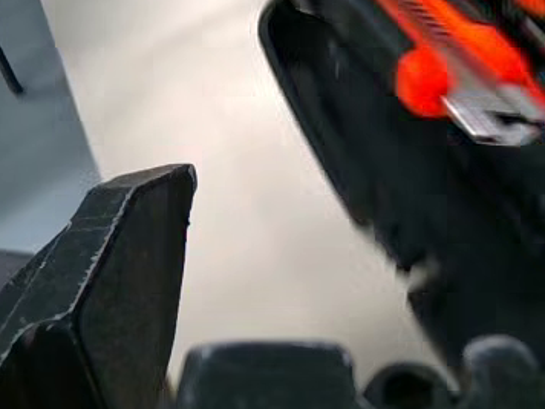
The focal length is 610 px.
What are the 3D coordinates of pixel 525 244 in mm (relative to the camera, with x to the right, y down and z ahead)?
(77, 12, 179)

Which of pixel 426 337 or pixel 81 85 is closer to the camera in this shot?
pixel 426 337

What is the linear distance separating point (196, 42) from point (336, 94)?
8.6cm

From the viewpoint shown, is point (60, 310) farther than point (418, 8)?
No

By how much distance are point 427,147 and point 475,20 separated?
51 millimetres

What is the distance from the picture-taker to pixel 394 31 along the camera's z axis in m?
0.152

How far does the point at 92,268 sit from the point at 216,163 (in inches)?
6.85

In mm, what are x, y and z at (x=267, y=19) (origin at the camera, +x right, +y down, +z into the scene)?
(-2, -72, 232)

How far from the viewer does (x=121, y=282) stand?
71mm

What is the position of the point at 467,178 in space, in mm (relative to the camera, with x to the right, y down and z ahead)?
(65, -9, 194)

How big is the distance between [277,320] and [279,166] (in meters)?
0.061

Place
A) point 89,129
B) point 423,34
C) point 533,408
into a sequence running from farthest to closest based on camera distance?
point 89,129 → point 423,34 → point 533,408

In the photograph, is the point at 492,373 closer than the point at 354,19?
Yes

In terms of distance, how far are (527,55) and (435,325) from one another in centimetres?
11.4

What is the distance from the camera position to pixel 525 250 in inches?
7.00

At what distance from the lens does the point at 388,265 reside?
20.2 centimetres

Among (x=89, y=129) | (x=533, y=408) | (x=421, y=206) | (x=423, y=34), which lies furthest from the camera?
(x=89, y=129)

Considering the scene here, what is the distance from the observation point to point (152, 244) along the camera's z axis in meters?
0.082

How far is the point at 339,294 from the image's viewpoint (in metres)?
0.200

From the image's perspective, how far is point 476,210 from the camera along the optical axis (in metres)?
0.188

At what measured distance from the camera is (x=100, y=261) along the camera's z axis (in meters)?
0.067

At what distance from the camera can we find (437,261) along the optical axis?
179 millimetres

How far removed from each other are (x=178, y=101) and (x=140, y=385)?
198 mm
